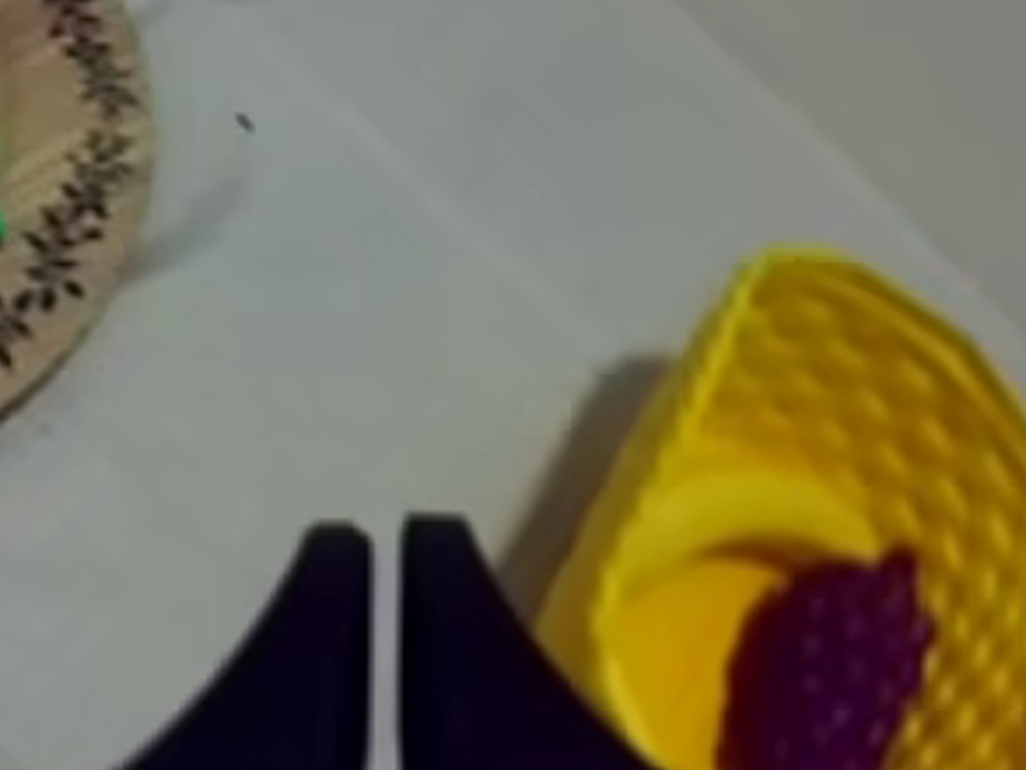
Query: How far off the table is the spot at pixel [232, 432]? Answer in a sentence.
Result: Measured up from the table, the spot at pixel [232, 432] is at 0.0 centimetres.
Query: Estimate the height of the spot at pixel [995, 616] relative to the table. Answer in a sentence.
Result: Measured up from the table, the spot at pixel [995, 616] is at 5.8 centimetres.
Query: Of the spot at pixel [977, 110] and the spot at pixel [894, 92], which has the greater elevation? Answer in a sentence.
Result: Of the spot at pixel [977, 110] and the spot at pixel [894, 92], the spot at pixel [977, 110] is higher.
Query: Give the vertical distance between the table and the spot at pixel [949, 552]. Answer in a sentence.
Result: Measured up from the table, the spot at pixel [949, 552] is at 4.3 centimetres.
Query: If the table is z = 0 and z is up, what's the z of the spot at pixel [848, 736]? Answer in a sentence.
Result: Measured up from the table, the spot at pixel [848, 736] is at 4.0 centimetres.
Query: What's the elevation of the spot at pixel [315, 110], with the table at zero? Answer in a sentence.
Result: Measured up from the table, the spot at pixel [315, 110] is at 0.0 centimetres.
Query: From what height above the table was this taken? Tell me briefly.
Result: The lens's height over the table is 37.7 centimetres.
